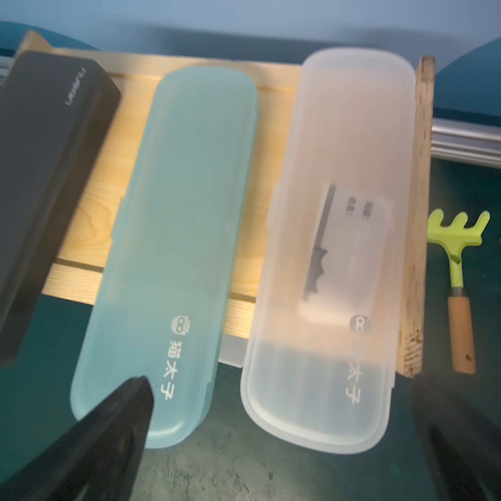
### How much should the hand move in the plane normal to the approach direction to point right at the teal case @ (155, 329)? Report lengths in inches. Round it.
left 3 inches, then down 1 inch

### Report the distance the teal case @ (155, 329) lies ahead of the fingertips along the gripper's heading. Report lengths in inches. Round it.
~2 inches

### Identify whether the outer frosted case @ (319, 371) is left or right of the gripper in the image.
right

